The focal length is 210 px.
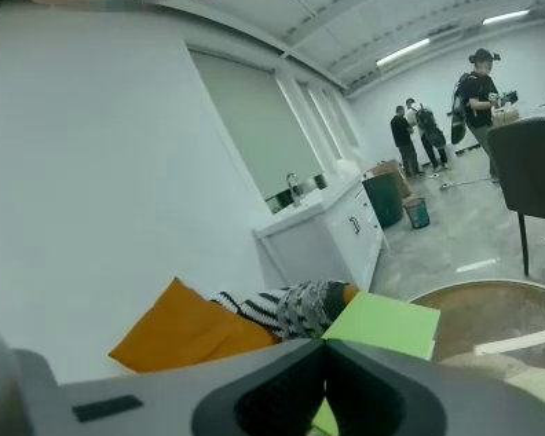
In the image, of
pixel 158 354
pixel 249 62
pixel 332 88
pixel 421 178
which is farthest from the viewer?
pixel 332 88

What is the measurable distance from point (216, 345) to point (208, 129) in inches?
47.80

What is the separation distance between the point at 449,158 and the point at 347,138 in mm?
2287

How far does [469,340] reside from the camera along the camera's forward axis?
319mm

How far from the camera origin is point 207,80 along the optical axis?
1.690 meters

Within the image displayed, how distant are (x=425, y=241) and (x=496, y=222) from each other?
0.614 metres

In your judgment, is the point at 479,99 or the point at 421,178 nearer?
the point at 479,99

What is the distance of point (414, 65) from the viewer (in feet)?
10.707

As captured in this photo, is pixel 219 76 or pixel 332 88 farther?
pixel 332 88

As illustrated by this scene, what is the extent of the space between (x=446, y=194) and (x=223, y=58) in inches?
119.22

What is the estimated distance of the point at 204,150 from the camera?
125.1 centimetres

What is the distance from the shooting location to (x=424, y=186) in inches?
109.54

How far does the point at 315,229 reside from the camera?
3.398 feet

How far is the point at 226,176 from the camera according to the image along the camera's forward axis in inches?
51.33

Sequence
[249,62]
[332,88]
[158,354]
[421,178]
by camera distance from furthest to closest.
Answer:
[332,88] → [421,178] → [249,62] → [158,354]

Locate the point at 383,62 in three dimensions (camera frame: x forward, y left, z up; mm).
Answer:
(3287, -2002, 3226)

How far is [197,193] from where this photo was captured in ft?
3.693

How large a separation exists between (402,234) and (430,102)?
3703mm

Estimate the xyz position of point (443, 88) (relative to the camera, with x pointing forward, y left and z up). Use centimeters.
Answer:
(307.4, -338.2, 291.4)

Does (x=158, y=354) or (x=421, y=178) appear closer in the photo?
(x=158, y=354)

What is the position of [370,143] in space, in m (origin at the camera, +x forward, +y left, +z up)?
(4.333, -2.193, 1.789)

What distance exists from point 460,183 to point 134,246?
335.5 centimetres

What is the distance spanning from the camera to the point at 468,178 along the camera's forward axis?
2054mm
